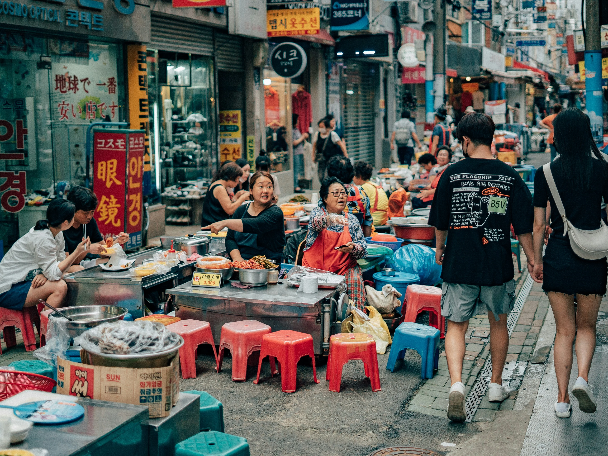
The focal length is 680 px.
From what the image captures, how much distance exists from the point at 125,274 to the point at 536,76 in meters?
35.9

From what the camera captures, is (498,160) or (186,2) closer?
(498,160)

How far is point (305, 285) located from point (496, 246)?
1939 millimetres

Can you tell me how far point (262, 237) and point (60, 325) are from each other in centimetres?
252

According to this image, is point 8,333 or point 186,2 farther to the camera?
point 186,2

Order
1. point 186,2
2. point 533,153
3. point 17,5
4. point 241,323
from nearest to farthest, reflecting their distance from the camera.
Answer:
point 241,323
point 17,5
point 186,2
point 533,153

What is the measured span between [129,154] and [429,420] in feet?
18.8

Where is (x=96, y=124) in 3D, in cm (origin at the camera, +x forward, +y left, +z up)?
(854, 262, 131)

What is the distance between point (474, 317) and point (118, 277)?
405cm

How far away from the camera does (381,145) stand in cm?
2534

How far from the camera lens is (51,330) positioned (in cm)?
497

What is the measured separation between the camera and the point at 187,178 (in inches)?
541

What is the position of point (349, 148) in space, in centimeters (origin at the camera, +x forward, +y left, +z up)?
(2229, -148, 261)

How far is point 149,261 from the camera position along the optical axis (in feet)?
22.7

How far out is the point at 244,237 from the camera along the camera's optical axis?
22.9 ft

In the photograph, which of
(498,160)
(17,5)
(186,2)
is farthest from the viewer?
(186,2)

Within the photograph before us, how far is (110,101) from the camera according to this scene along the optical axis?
11.1 m

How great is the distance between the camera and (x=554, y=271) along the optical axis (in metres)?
4.52

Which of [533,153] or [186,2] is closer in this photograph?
[186,2]

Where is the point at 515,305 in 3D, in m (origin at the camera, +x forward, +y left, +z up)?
(8.09, -2.50, -0.91)

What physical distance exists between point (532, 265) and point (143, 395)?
2.74 meters

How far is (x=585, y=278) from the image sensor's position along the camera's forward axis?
14.6 feet

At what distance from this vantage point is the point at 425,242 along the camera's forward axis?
862cm
